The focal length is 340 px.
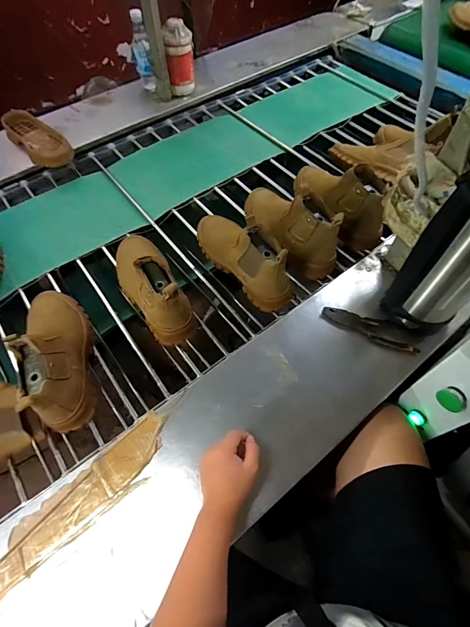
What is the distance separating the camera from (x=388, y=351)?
660mm

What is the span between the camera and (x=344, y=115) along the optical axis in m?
1.202

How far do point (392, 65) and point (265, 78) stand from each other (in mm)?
564

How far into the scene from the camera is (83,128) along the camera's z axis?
1.158 meters

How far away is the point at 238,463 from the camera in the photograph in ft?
1.616

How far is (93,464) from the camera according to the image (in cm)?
54.8

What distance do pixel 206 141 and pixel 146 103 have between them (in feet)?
0.958

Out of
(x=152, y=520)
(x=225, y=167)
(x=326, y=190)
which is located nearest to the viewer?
(x=152, y=520)

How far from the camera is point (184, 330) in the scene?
68.0 cm

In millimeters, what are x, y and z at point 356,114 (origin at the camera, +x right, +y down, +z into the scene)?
(431, -702, 1190)

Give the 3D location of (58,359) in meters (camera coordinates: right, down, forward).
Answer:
(-0.303, 0.079, 0.576)

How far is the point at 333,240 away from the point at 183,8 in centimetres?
134.6

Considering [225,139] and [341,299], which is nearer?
[341,299]

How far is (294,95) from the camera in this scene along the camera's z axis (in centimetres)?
129.2

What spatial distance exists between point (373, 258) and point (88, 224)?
2.454 ft

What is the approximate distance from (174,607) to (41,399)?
333mm

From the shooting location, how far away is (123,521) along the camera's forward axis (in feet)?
1.683

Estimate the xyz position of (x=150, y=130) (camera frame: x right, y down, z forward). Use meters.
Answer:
(-0.289, -0.626, 1.156)

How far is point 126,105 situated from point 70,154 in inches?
13.29

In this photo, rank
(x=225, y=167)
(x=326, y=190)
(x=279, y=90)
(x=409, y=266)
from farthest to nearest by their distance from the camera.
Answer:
(x=279, y=90), (x=225, y=167), (x=326, y=190), (x=409, y=266)

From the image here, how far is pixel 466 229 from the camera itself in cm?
47.8

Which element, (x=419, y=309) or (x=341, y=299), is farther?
(x=341, y=299)
